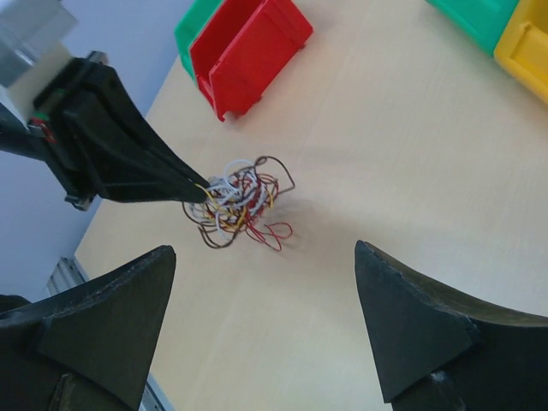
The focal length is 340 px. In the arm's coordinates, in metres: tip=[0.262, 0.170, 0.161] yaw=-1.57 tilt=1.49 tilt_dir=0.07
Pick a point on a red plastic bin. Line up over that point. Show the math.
Red plastic bin: at (250, 38)
Where the gripper would land: (393, 319)
Offset right in the picture ≈ -0.075 m
Offset up in the picture ≈ 0.328 m
Picture right, in the arm's axes = (cos(yaw), sin(yaw)) = (cos(-1.57), sin(-1.57)) = (0.001, -1.000)
Picture up, in the arm's axes = (-sin(yaw), cos(yaw)) = (1.000, 0.001)
Move = offset right * picture right + offset up * picture up = -0.075 * (0.001, -1.000) + 0.328 * (1.000, 0.001) = (0.328, 0.075) m
Target = tip + move = (0.262, 0.170) + (0.328, 0.075) = (0.590, 0.245) m
Distance to move = sqrt(0.328^2 + 0.075^2) = 0.336 m
Lined up already (within 0.02 m)? 0.336 >= 0.02, so no
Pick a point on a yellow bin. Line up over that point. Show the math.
Yellow bin: at (522, 47)
Where the gripper would land: (393, 319)
Offset right in the picture ≈ 0.136 m
Offset up in the picture ≈ 0.138 m
Picture right, in the arm's axes = (cos(yaw), sin(yaw)) = (cos(-1.57), sin(-1.57)) = (0.001, -1.000)
Picture up, in the arm's axes = (-sin(yaw), cos(yaw)) = (1.000, 0.001)
Move = offset right * picture right + offset up * picture up = 0.136 * (0.001, -1.000) + 0.138 * (1.000, 0.001) = (0.138, -0.136) m
Target = tip + move = (0.262, 0.170) + (0.138, -0.136) = (0.400, 0.034) m
Distance to move = sqrt(0.138^2 + (-0.136)^2) = 0.194 m
Lined up already (within 0.02 m)? 0.194 >= 0.02, so no
